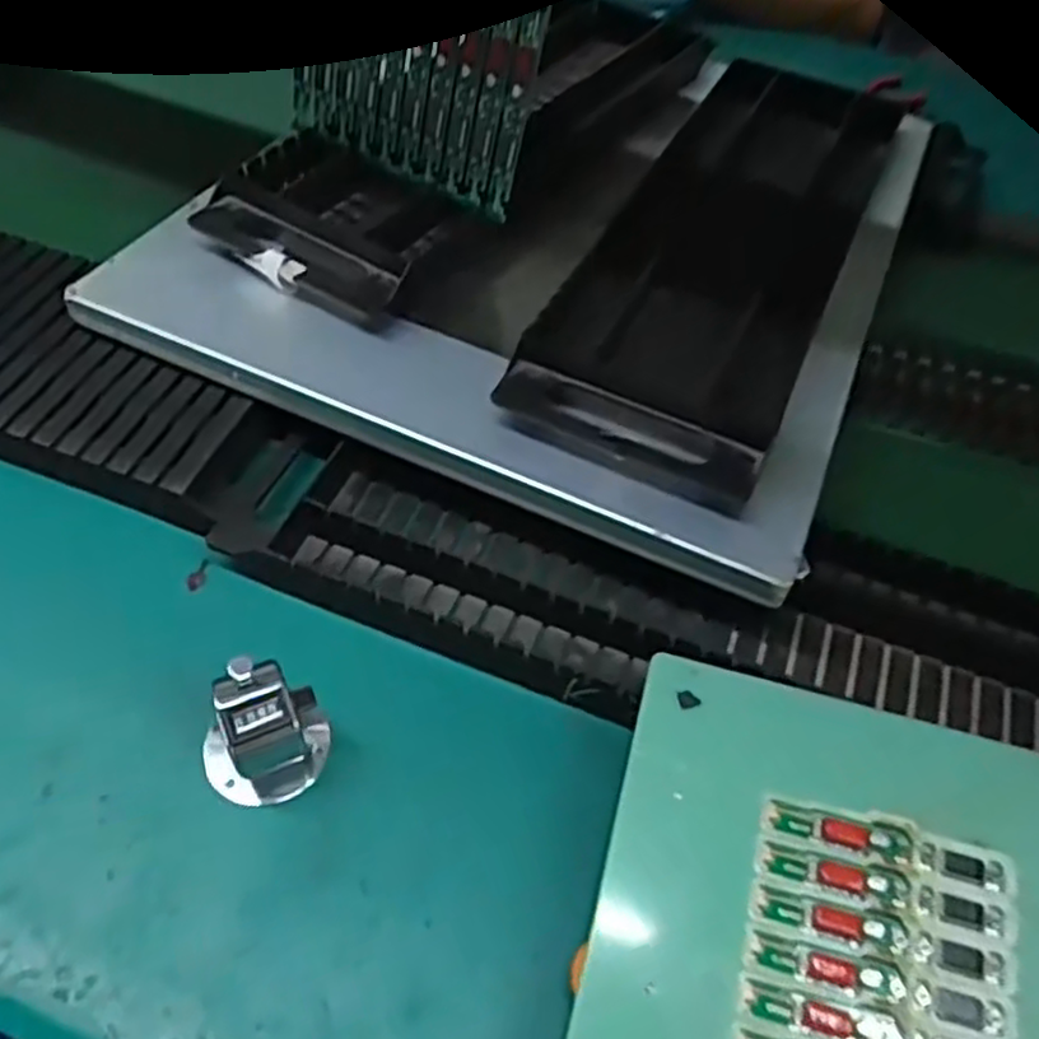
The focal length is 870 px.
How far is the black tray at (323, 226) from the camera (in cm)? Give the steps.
Opposite edges: (223, 177), (412, 267)
Real size ≈ 12.6 cm
Size in pixels = √((412 - 223)² + (267 - 177)²) = 209 px
Distance = focal length × real size / size in pixels = 870 × 12.6 / 209 = 52.4 cm
